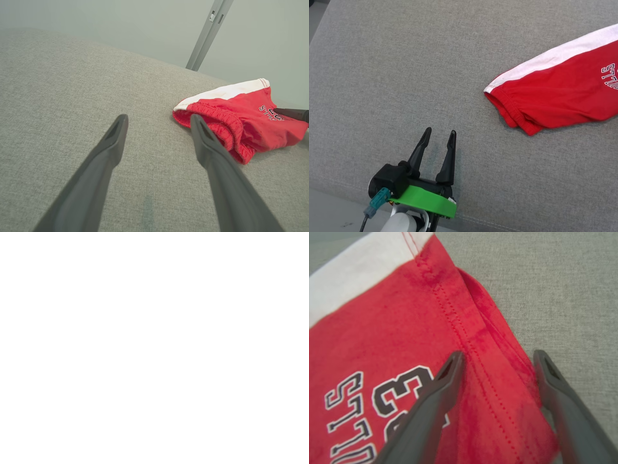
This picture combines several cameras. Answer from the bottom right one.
Give me the depth of the shorts @ 366,338.
0.141 m
Give me the depth of point 367,333.
0.142 m
Give me the depth of point 612,257.
0.129 m
Give me the depth of point 498,296.
0.137 m
Give me the depth of point 591,310.
0.111 m
Give me the depth of point 472,283.
0.137 m
distance camera point 493,357
0.114 m
distance from camera to point 586,349?
0.102 m
